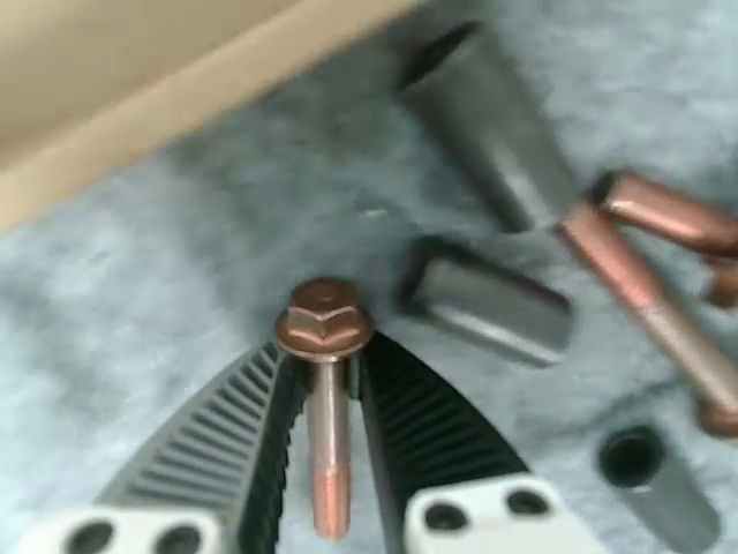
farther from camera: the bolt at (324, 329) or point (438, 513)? the bolt at (324, 329)
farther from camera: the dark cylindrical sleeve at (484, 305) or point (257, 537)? the dark cylindrical sleeve at (484, 305)
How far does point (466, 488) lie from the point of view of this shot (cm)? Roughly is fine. 8 centimeters
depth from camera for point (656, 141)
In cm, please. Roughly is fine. 11 centimeters
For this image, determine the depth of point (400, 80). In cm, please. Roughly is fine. 10 centimeters
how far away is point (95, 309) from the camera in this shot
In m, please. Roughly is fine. 0.12 meters
